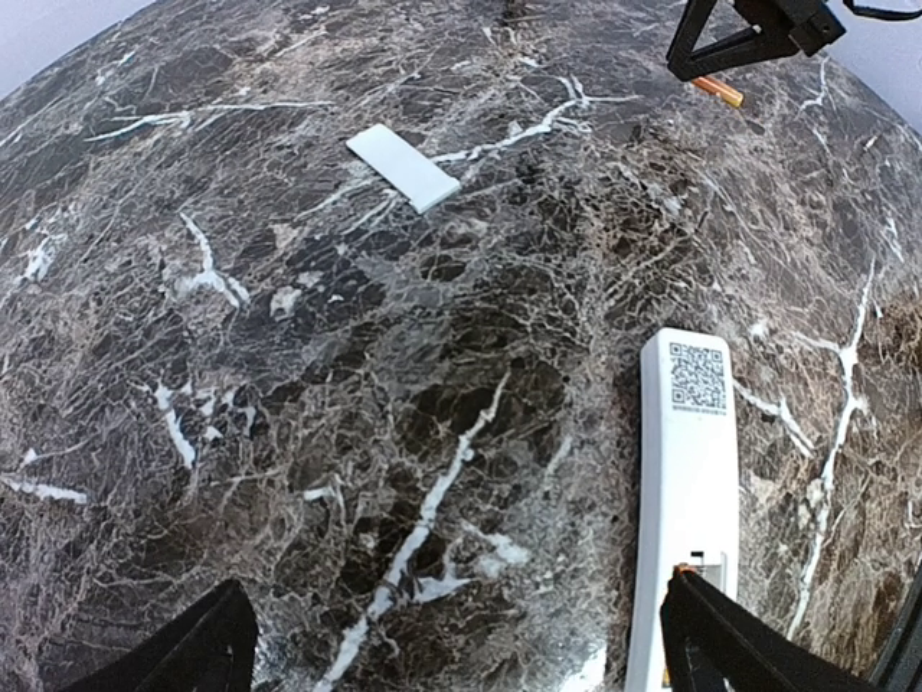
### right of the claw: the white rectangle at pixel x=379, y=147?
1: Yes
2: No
2

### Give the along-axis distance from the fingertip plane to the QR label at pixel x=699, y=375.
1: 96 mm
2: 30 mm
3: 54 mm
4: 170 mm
1

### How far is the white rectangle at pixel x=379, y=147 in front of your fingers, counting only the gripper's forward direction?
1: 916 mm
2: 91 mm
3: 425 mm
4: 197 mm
4

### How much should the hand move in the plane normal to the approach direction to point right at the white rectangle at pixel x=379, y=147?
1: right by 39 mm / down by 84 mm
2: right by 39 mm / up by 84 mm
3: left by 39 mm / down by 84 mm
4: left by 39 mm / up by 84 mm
4

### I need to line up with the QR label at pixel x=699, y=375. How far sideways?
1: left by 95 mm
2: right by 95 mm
2

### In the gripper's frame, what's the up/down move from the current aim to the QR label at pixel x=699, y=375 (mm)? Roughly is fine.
up by 5 mm

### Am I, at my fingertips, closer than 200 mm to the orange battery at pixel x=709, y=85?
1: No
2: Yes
1

